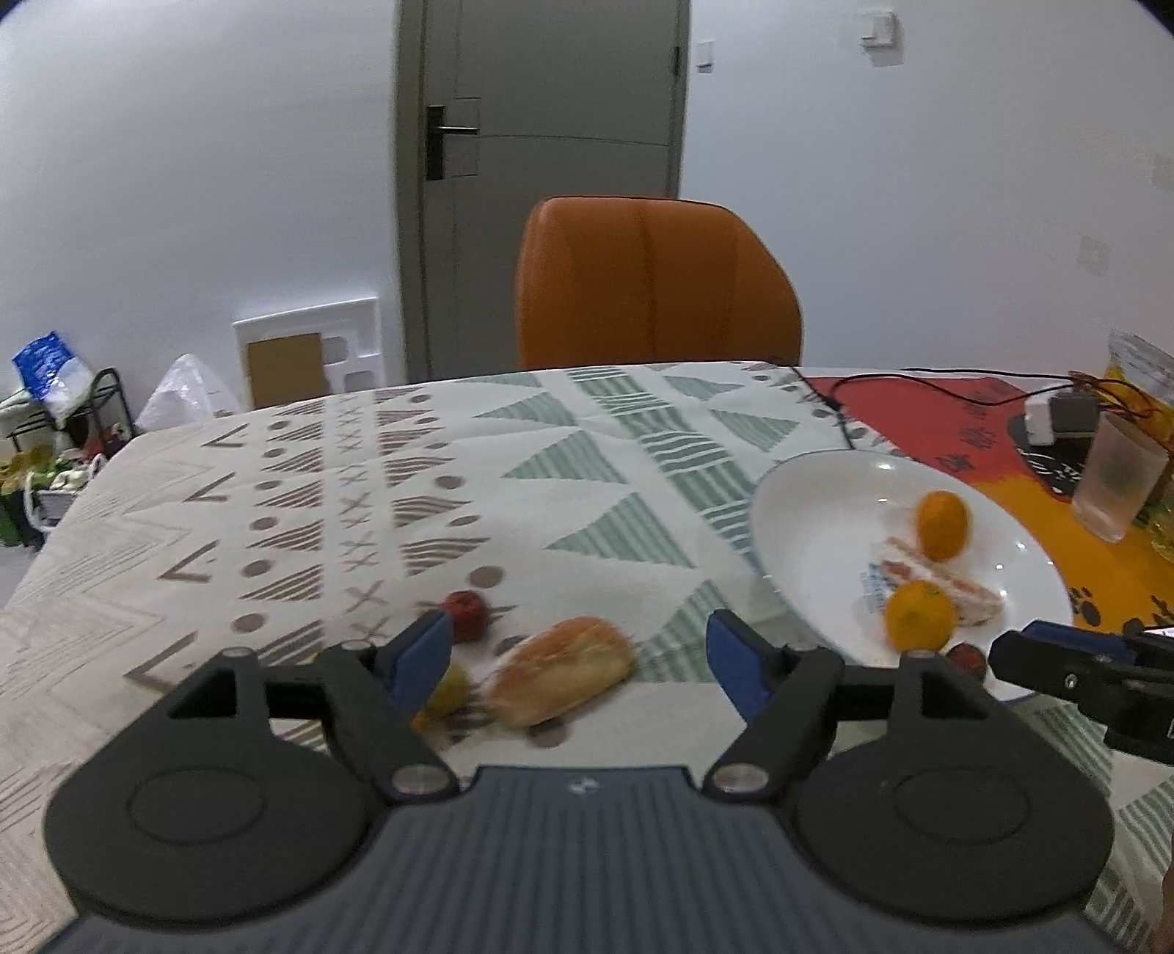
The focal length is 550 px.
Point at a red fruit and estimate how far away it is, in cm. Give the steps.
Position in the image: (467, 607)
Edges: (458, 591), (477, 640)
Apparent span = sqrt((477 - 458)^2 + (640 - 591)^2) = 53 px
Actual span ≈ 2.4 cm
Depth = focal length * actual span / apparent span = 550 * 2.4 / 53 = 24.9 cm
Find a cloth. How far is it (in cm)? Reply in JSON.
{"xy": [279, 531], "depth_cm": 29.5}
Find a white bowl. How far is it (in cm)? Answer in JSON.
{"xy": [825, 511], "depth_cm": 31.1}
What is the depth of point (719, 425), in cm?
43.1
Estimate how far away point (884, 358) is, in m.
0.97
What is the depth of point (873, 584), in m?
0.28
